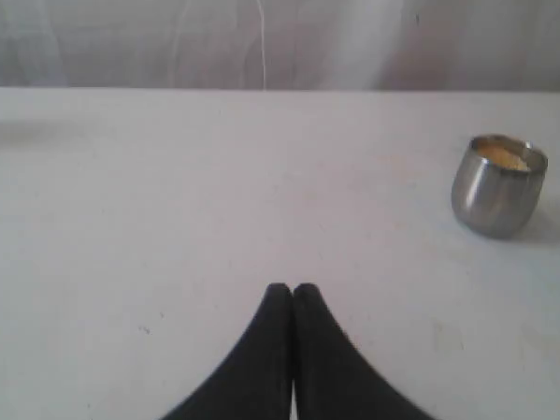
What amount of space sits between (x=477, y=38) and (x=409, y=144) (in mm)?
296

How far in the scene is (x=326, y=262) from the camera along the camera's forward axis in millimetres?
389

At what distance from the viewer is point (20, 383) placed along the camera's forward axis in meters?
0.284

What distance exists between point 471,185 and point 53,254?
0.363m

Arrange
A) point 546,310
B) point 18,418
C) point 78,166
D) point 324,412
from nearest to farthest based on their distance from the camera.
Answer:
point 324,412
point 18,418
point 546,310
point 78,166

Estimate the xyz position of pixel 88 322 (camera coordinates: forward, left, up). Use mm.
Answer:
(325, 132, -77)

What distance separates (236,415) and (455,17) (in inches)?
31.43

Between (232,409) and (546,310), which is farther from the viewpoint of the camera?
(546,310)

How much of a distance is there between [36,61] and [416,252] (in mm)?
660

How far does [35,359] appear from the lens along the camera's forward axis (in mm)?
299

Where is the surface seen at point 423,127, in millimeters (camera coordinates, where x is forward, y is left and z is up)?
(636, -199, 115)

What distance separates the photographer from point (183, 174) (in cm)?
49.9

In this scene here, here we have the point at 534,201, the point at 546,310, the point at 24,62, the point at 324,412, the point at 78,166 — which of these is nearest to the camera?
the point at 324,412

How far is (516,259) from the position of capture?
407 millimetres

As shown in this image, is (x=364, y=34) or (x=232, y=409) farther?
(x=364, y=34)

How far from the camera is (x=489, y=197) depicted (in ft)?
1.339

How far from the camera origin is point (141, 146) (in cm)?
55.0

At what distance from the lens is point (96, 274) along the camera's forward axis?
0.365 meters

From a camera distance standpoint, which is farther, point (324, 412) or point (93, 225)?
point (93, 225)

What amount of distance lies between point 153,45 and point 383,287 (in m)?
0.564

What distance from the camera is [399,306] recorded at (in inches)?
13.84

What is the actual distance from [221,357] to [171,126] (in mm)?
373

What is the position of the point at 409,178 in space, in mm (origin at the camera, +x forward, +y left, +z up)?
(516, -146, 36)
